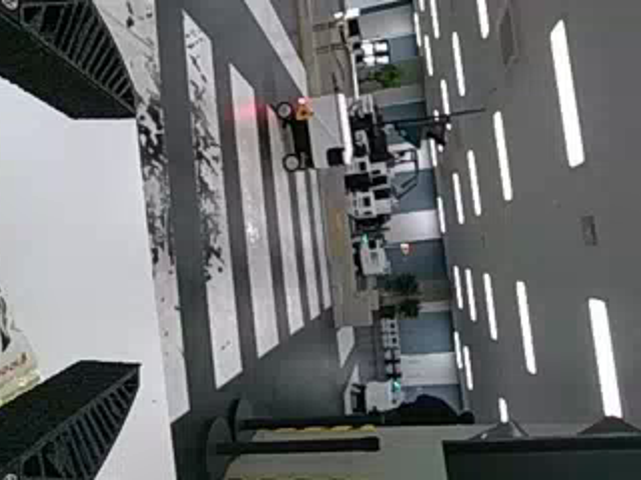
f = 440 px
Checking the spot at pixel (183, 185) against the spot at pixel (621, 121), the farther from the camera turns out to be the spot at pixel (621, 121).
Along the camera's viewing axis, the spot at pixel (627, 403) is 11.1 feet out.
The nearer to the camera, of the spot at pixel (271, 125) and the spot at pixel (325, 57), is the spot at pixel (271, 125).
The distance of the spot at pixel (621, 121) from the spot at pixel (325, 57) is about 18.0 feet.
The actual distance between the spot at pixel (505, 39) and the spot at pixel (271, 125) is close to 10.5 feet.
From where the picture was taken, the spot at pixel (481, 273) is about 28.9 feet away.
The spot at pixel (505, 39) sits 17.5 feet from the camera.
